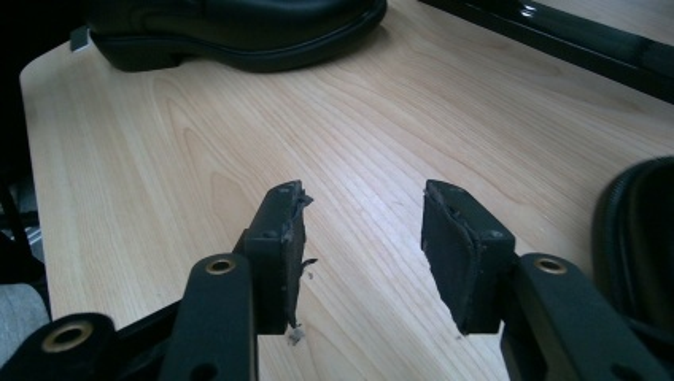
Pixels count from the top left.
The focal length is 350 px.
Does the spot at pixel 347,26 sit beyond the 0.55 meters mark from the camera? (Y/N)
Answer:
N
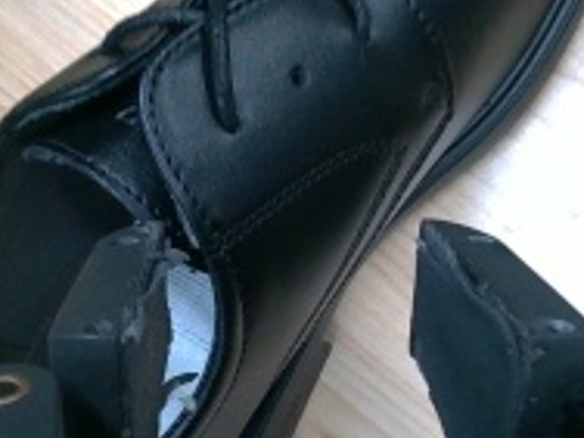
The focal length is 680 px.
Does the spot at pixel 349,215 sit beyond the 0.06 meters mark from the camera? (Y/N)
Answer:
Y
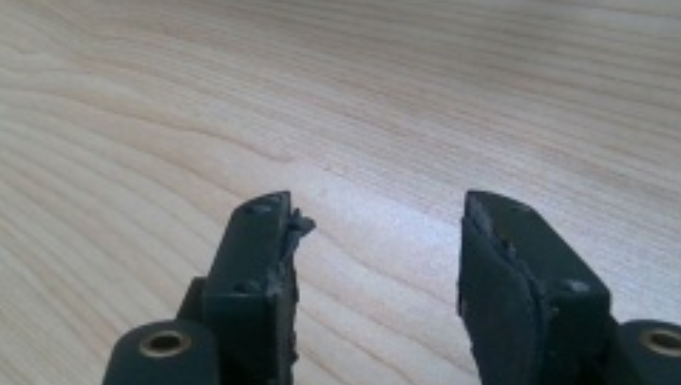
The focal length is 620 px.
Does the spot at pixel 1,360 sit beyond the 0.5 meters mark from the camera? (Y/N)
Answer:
N
